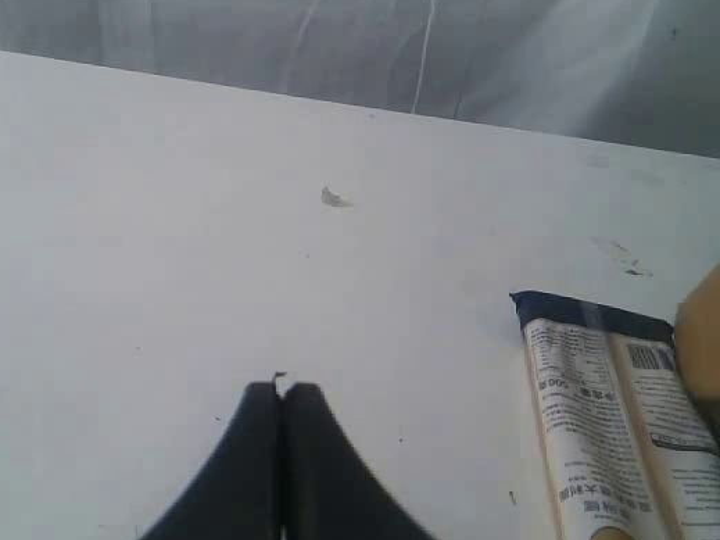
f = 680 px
Input: Because of the pasta packet at (608, 449), which side of the frame is the safe lane, left or right?
Output: Left.
Input: If the goal is to get the pasta packet at (608, 449) farther from the photo's vertical midline, should I tap its right or left side?
Output: Left.
